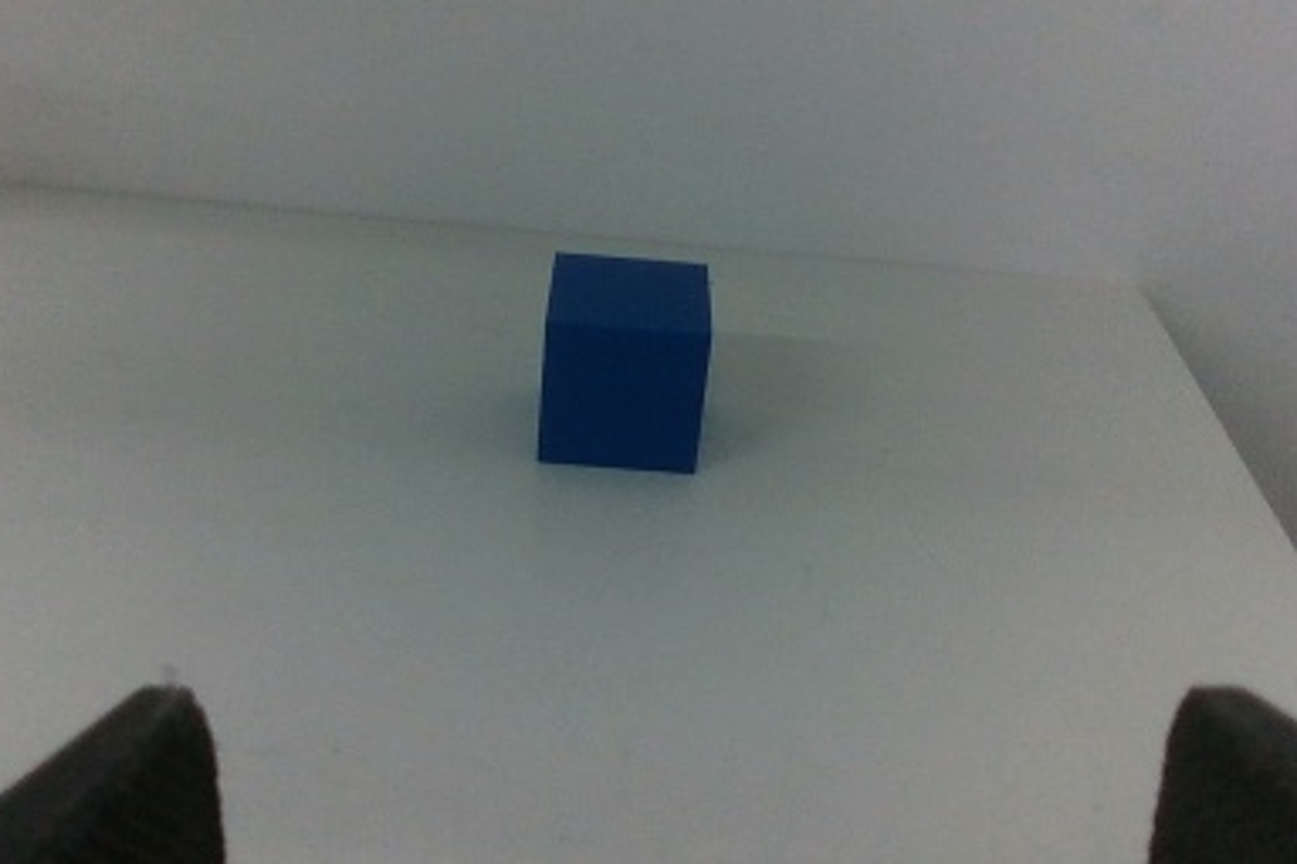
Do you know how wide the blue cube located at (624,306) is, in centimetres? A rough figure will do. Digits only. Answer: 5
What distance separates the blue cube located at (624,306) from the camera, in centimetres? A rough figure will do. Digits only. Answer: 47
